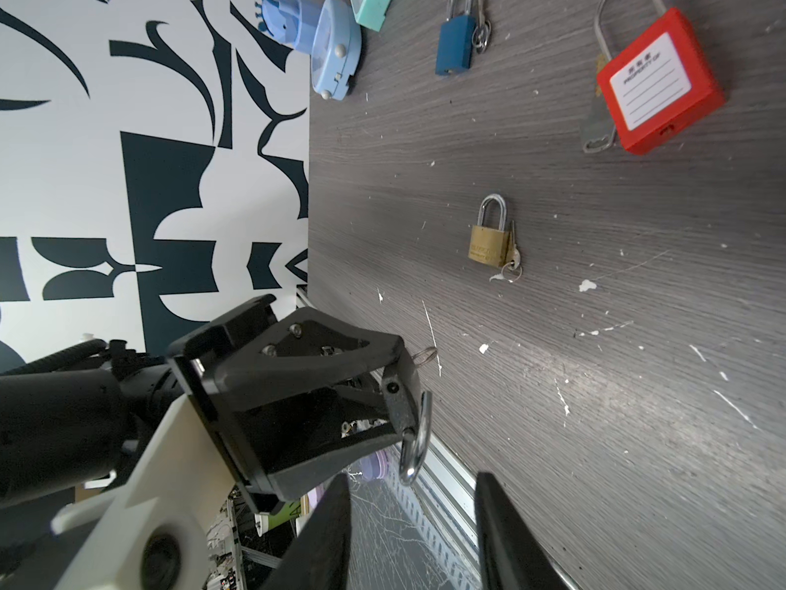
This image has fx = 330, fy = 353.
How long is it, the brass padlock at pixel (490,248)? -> I'd say 5.4 centimeters.
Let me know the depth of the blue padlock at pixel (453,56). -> Somewhere near 28.0 centimeters.
